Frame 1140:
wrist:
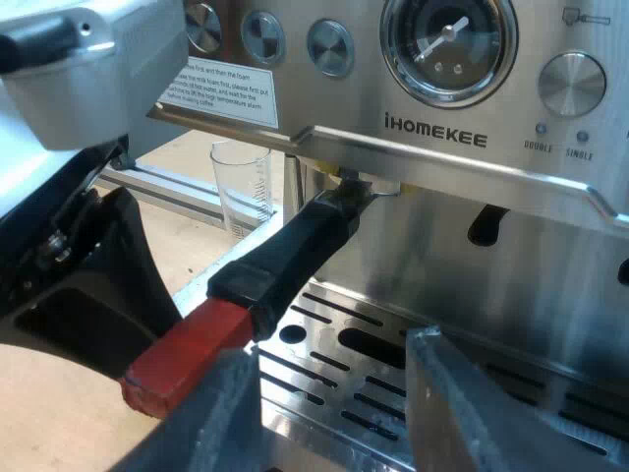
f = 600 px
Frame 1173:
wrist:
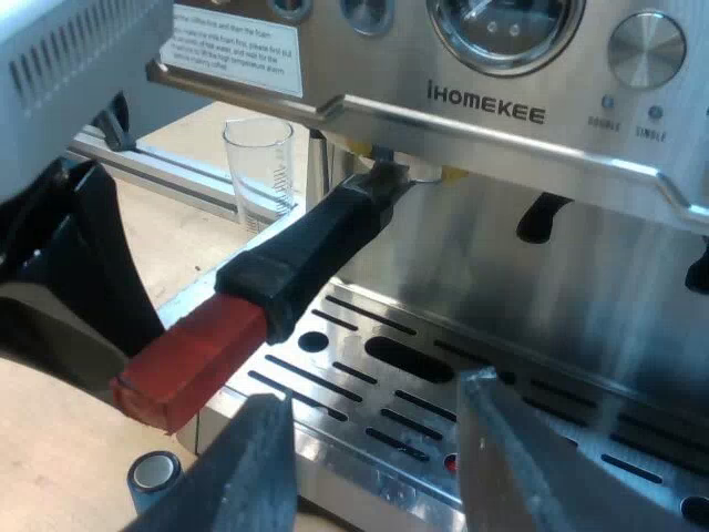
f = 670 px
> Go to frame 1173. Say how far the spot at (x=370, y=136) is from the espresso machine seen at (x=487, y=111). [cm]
4.7 cm
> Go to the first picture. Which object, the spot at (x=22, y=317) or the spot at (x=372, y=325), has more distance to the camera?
the spot at (x=372, y=325)
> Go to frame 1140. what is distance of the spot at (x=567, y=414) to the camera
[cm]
34.9 cm
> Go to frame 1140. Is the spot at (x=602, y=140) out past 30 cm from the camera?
no
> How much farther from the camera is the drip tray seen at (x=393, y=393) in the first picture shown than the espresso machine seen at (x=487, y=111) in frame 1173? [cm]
15.4 cm
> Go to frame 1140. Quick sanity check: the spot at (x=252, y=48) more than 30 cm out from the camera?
no
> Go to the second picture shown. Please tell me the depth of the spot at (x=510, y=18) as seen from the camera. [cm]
19.5 cm
